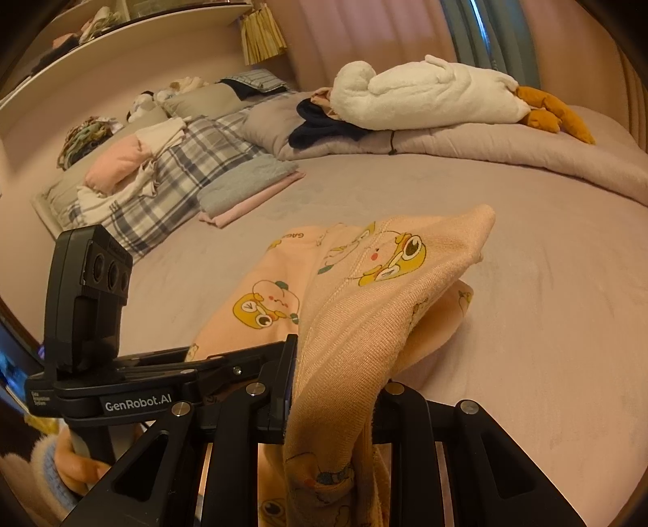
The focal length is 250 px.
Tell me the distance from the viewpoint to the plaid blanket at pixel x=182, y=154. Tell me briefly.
Looks like 665 mm.

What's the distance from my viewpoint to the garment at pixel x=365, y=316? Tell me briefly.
Maybe 78 mm.

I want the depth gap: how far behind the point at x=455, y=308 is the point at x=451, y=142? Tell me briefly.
I'd say 341 mm.

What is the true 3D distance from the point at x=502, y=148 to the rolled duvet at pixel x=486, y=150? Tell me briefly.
It comes to 41 mm.

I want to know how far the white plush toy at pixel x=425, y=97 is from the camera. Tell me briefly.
417 mm from the camera.

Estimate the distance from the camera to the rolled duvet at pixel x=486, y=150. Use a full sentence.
The camera is 412 mm from the rolled duvet at pixel x=486, y=150.

